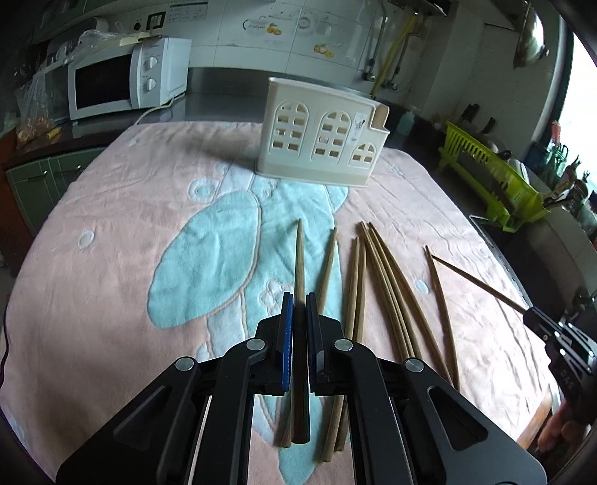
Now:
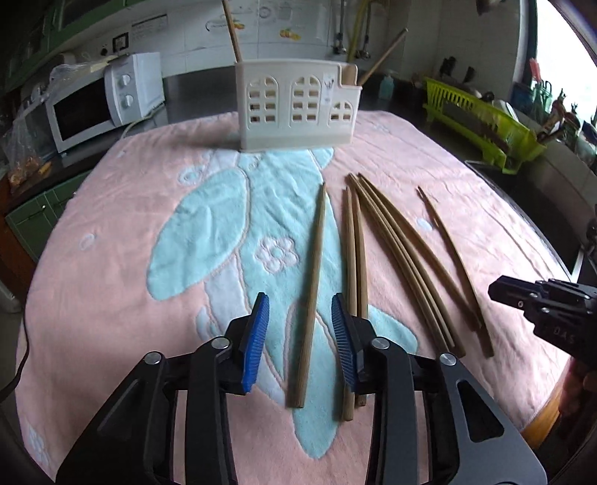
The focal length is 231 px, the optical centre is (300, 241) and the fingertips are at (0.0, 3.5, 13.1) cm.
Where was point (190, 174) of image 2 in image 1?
[201, 188]
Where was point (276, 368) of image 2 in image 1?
[269, 411]
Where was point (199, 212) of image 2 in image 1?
[207, 238]
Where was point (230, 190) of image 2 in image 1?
[241, 219]
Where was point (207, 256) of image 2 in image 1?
[212, 291]
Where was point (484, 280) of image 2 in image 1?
[465, 348]
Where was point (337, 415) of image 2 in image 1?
[317, 457]
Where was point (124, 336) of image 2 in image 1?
[119, 356]
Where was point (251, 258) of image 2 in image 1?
[255, 301]
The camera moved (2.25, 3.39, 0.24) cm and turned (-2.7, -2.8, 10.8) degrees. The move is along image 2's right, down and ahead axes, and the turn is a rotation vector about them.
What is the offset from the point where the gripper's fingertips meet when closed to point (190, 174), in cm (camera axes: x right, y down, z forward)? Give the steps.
Match in image 1: (201, 188)
Lens distortion: too large to triangulate
Depth by eye: about 28.3 cm
Right of the camera: about -15.3 cm
Down from the camera: about -9.2 cm
From the fingertips = (right, down, depth) - fingertips = (-15.3, -9.2, 28.3) - (0.0, 3.5, 13.1) = (-15.3, -12.7, 15.2) cm
Between the fingers? no
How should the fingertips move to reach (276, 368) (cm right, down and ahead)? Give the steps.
Match in image 1: (269, 411)
Lens distortion: too large to triangulate
Depth by eye: about 13.5 cm
Right of the camera: about -1.6 cm
Down from the camera: about 8.4 cm
From the fingertips = (right, down, depth) - fingertips = (-1.6, 8.4, 13.5) - (0.0, 3.5, 13.1) = (-1.6, 4.9, 0.4) cm
Between the fingers? no
